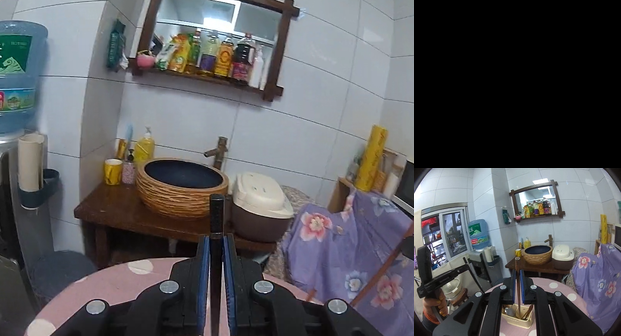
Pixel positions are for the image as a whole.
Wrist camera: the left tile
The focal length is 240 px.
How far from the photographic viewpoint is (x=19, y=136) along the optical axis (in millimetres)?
630

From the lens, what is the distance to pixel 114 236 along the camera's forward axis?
3.135 feet

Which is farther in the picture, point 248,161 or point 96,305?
point 248,161

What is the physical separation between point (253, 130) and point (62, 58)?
947mm

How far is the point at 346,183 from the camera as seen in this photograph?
117.7cm

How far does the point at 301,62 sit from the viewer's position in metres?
1.086

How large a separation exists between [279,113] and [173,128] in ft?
1.784

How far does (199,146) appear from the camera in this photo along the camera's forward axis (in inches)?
47.55

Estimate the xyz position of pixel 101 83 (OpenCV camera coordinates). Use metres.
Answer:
(-0.424, -0.342, 0.848)

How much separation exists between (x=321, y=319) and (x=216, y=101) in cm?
114.9

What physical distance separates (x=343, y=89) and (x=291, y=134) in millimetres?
416

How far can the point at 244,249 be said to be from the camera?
85.3 cm

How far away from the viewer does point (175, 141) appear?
119.9 centimetres

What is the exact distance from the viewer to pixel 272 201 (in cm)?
77.4

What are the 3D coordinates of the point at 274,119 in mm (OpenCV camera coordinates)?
(343, -252, 1177)

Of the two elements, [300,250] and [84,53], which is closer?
[84,53]

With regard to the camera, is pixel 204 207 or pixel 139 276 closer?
pixel 139 276
